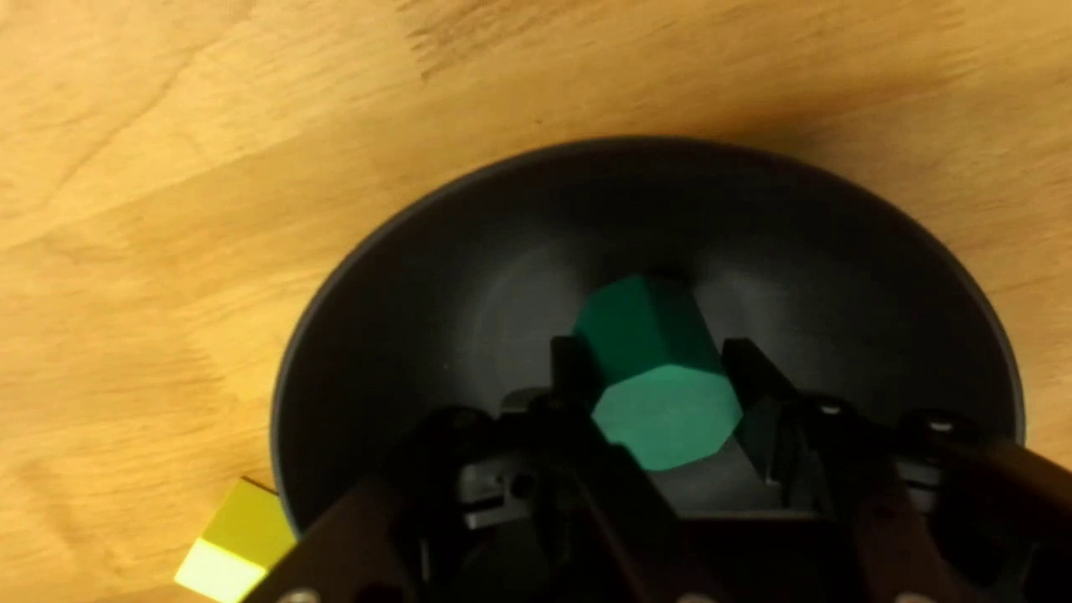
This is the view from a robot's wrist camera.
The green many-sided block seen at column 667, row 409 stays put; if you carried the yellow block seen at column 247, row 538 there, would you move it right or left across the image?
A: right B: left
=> A
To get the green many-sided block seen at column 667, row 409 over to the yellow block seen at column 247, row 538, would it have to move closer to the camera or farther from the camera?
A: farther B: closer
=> A
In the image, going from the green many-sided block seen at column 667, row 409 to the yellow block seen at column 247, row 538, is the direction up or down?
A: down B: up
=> A
